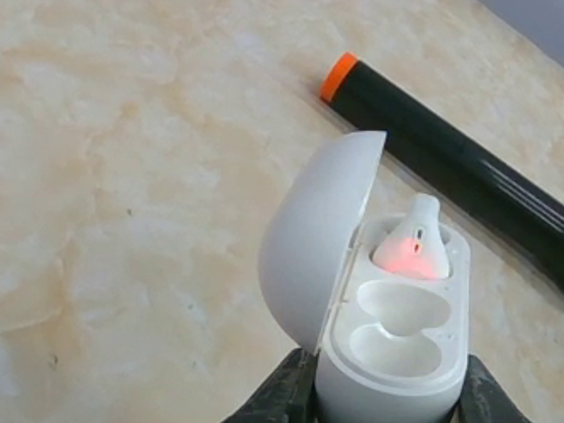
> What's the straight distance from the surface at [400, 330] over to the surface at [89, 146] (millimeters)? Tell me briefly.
276mm or so.
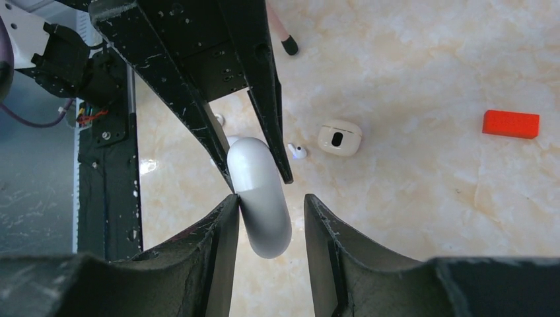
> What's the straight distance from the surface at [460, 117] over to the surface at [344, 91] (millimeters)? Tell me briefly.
149mm or so.
